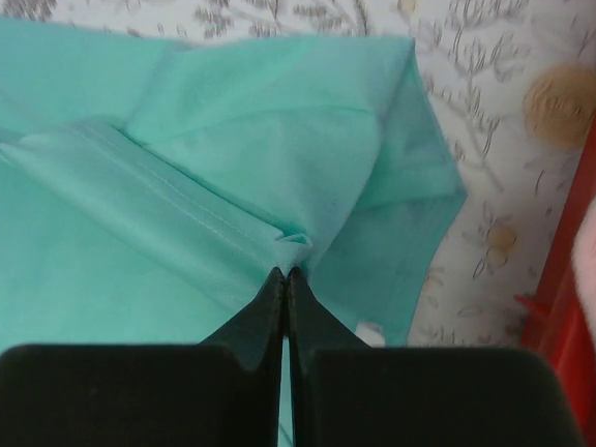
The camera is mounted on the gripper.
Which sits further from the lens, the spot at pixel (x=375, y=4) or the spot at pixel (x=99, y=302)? spot at pixel (x=99, y=302)
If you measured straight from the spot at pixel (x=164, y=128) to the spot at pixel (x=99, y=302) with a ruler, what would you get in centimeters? 11.5
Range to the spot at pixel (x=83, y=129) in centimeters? 22.3
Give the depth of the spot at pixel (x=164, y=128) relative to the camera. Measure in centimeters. 21.9
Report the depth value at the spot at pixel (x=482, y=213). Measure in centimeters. 19.6
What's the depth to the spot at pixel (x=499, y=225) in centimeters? 19.4
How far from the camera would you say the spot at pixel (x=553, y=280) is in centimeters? 17.8
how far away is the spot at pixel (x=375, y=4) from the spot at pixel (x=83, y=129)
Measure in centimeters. 16.9
